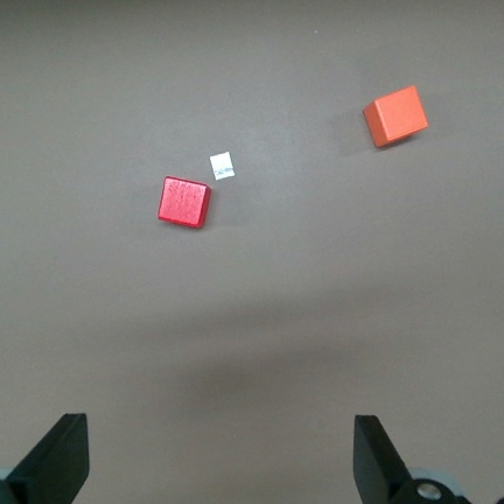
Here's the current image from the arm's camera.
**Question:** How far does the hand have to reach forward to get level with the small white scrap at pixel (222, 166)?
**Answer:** Still 40.3 cm.

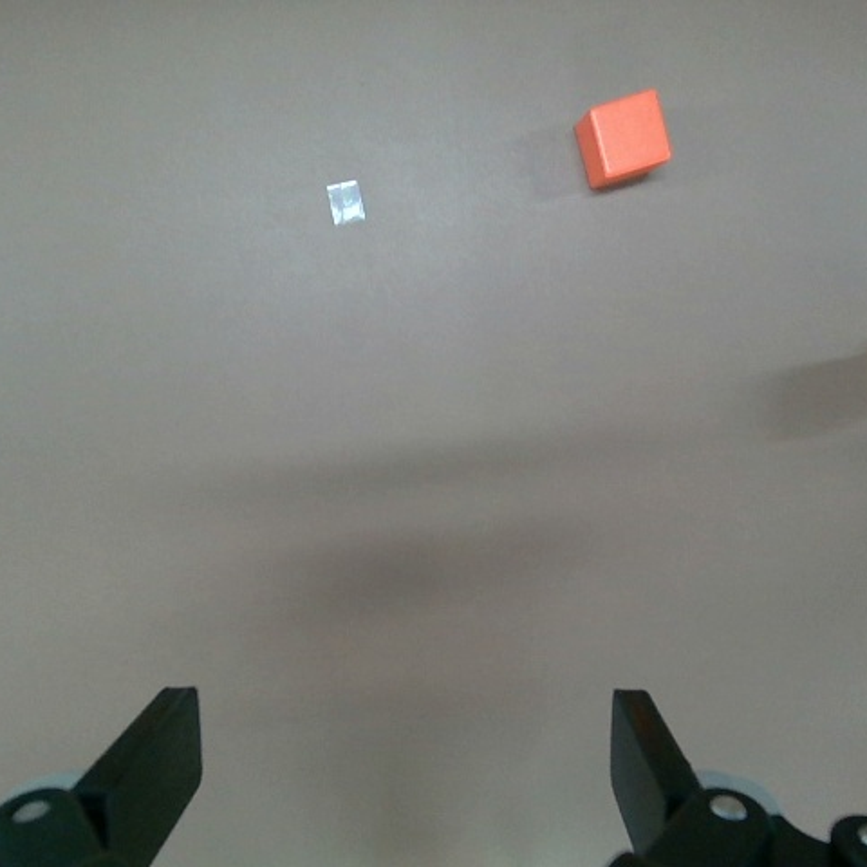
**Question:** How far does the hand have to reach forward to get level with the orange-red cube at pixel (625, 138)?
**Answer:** Still 35.1 cm.

